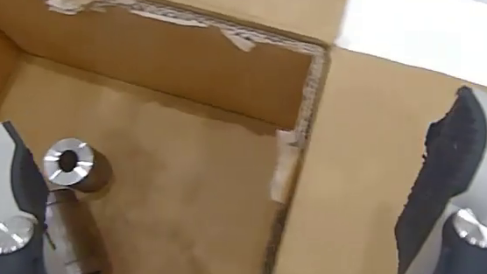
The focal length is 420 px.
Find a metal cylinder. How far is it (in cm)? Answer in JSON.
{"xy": [72, 164], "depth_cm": 33.7}
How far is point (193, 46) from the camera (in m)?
0.28
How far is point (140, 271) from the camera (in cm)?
34.1
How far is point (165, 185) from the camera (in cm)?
36.6
